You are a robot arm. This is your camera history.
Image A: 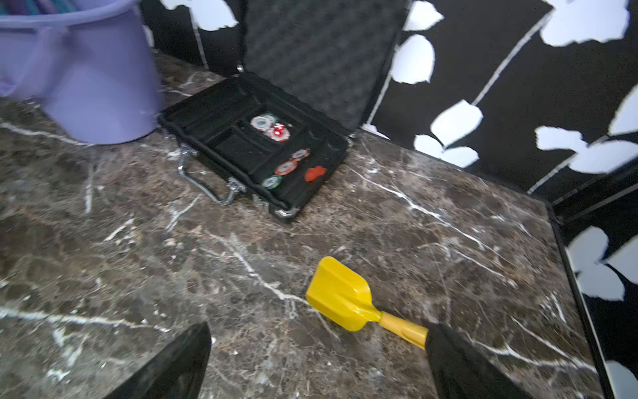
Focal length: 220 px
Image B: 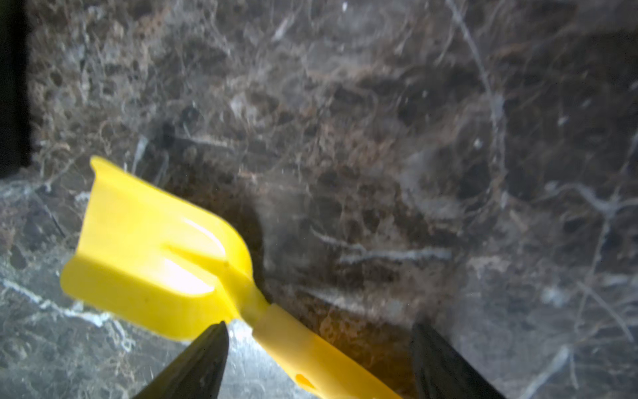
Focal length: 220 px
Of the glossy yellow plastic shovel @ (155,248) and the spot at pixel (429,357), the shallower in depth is the spot at pixel (429,357).
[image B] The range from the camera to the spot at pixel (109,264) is 4.6 inches.
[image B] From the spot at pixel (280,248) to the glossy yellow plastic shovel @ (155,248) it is 2.5 inches.
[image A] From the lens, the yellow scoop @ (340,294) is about 11.5 inches away.
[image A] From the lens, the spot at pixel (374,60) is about 14.0 inches away.
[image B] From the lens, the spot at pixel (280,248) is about 4.4 inches away.
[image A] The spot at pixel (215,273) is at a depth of 11.8 inches.
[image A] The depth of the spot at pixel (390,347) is 11.3 inches.
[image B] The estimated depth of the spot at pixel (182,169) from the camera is 4.8 inches.
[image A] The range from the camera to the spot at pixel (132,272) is 11.1 inches.
